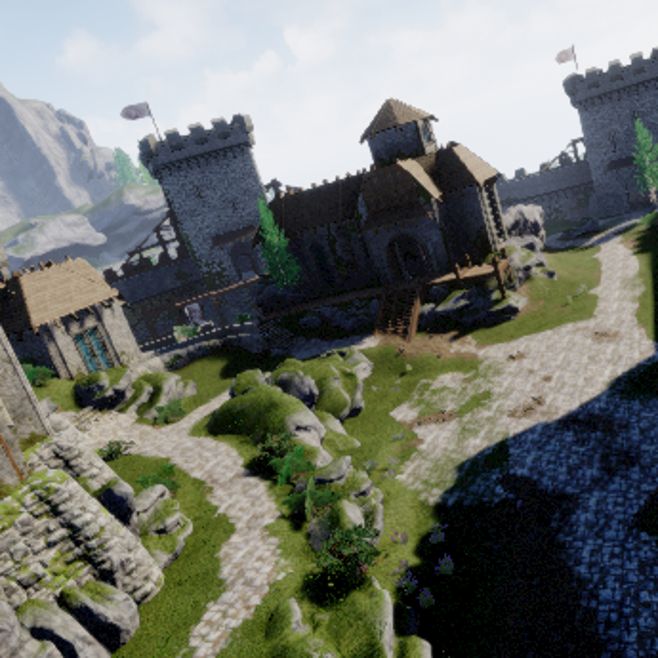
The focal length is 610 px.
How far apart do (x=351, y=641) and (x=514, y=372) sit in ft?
71.3

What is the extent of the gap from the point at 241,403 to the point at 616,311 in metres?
24.4

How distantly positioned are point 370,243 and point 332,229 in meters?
5.60

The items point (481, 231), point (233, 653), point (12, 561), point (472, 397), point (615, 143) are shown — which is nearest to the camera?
point (233, 653)

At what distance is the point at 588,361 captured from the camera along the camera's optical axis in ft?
105

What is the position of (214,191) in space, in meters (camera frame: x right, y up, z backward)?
(-12.07, 15.23, -70.56)

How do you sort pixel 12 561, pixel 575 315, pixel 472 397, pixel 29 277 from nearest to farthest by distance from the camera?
pixel 12 561, pixel 472 397, pixel 575 315, pixel 29 277

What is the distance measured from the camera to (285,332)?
5018 cm

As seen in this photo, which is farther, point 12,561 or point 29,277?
point 29,277

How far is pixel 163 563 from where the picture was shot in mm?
22524

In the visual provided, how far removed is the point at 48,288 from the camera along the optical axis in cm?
4395

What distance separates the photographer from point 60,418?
106 ft

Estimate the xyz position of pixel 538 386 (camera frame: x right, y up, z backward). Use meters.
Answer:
(11.28, -3.06, -31.23)

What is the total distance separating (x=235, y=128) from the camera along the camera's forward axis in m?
69.7

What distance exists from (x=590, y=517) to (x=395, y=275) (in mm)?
31066

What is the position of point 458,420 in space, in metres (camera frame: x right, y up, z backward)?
(6.79, -4.71, -30.73)

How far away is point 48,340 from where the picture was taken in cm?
4250

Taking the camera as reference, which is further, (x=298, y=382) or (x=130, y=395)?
(x=130, y=395)

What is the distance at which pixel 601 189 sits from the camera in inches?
2799

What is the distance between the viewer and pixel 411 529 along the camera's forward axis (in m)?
23.3

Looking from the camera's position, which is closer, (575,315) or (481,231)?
(575,315)

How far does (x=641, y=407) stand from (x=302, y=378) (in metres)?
18.8

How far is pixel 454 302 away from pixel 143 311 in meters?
38.5
